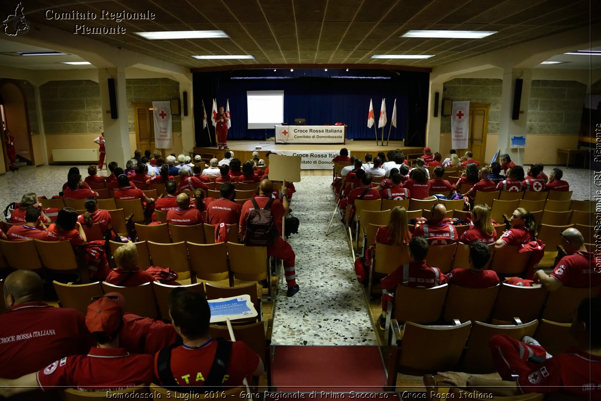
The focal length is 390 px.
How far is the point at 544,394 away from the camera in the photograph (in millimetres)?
1843

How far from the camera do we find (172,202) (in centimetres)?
546

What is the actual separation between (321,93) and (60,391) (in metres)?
17.5

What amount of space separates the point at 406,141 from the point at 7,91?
49.5 feet

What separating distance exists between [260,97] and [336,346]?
15729 millimetres

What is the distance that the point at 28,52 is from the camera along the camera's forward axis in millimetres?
10099

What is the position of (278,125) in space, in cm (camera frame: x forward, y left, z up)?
(1589, 89, 305)

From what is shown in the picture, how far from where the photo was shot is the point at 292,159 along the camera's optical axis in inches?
210

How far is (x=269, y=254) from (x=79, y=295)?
1856mm

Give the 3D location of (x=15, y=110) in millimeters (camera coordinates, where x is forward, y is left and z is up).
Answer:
(14657, 10674, 3372)

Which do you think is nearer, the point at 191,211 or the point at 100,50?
the point at 191,211

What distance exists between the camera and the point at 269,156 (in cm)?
531

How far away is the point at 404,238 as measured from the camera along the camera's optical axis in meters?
3.98

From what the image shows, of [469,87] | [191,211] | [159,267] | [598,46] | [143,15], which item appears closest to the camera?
[598,46]

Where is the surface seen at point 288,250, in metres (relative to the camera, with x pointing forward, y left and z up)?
(4.32, 0.13, -0.55)

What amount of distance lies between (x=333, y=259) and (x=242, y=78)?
13331 mm

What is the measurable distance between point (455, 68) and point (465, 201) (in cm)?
788

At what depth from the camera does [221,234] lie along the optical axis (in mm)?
4510

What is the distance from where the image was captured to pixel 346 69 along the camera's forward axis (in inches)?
630

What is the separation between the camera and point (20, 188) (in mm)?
10720

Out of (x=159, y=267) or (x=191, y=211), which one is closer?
(x=159, y=267)

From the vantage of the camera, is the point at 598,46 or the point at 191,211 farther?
the point at 191,211

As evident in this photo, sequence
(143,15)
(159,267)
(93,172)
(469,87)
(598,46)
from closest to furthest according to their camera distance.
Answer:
(598,46), (159,267), (143,15), (93,172), (469,87)
